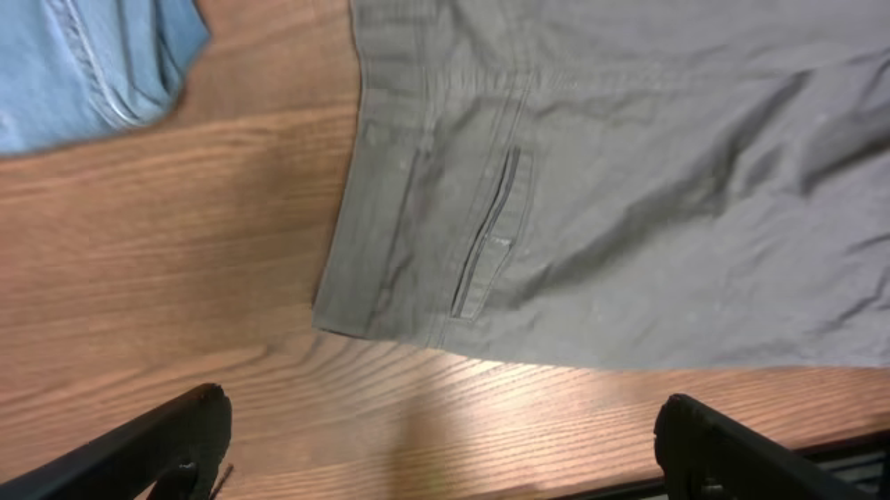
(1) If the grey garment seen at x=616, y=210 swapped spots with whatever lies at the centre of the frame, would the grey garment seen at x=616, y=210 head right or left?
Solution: Left.
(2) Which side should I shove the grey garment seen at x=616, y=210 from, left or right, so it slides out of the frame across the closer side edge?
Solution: Left.
